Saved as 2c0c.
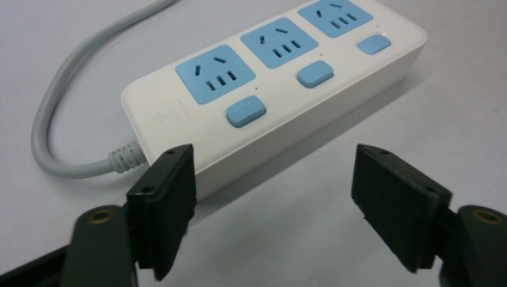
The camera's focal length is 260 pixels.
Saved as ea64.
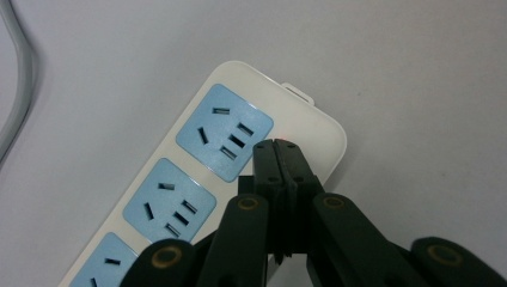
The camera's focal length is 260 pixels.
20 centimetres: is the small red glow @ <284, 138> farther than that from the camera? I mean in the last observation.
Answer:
Nope
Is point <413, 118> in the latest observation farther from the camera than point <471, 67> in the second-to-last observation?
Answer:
Nope
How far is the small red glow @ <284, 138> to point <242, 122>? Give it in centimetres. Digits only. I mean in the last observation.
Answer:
2.0
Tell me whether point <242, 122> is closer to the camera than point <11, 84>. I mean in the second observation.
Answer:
Yep
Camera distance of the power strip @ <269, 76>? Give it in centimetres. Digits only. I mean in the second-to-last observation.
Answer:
13.6
